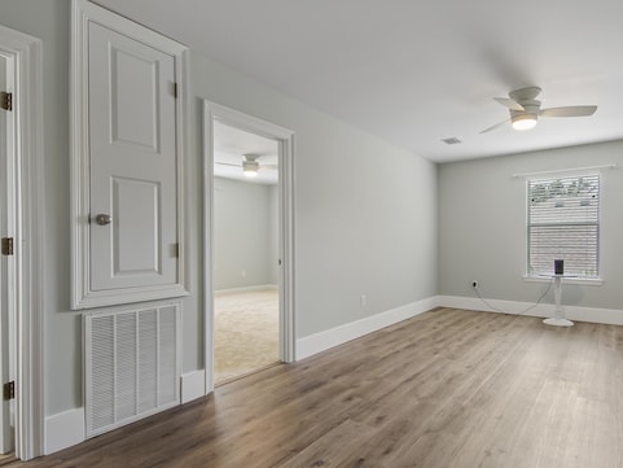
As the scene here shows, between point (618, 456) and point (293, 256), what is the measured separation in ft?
9.01

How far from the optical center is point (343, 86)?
11.7 feet

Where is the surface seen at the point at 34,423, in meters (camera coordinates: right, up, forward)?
(-1.43, -0.99, 2.26)

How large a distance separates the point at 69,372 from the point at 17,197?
99 cm

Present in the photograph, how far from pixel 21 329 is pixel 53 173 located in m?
0.84

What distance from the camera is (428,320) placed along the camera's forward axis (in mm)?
5562

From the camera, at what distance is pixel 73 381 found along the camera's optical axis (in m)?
2.41

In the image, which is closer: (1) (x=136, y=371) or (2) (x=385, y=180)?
(1) (x=136, y=371)

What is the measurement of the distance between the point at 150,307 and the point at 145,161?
96 centimetres

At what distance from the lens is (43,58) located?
2.32 m

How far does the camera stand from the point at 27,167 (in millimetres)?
2261

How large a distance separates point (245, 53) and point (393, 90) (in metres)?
1.35

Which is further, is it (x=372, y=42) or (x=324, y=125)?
(x=324, y=125)

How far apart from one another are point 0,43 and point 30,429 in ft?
6.43

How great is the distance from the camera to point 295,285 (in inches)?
151

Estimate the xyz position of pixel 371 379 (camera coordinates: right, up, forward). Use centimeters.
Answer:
(49, -119, 329)

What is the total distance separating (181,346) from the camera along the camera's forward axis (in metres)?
2.94

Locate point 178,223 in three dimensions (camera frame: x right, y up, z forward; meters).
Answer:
(-0.92, 0.07, 2.92)

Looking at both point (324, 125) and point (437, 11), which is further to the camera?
point (324, 125)

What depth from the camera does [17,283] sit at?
2269mm

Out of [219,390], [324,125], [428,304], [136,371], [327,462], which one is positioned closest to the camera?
[327,462]

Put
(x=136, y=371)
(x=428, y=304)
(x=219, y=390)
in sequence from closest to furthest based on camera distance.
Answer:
(x=136, y=371) < (x=219, y=390) < (x=428, y=304)

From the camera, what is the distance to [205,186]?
3.09m
